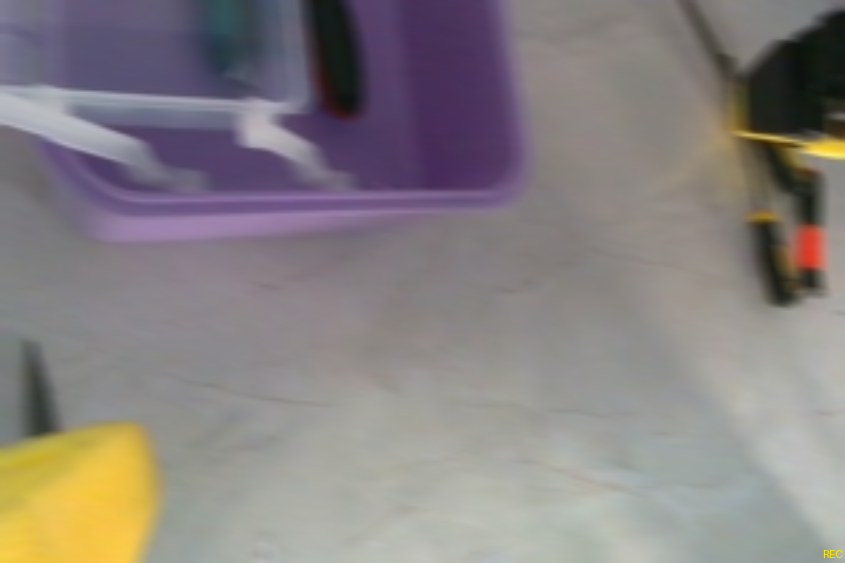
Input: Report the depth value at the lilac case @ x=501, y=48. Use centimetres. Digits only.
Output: 27.0
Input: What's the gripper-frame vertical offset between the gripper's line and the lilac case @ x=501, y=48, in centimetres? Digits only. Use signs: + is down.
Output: -0.4
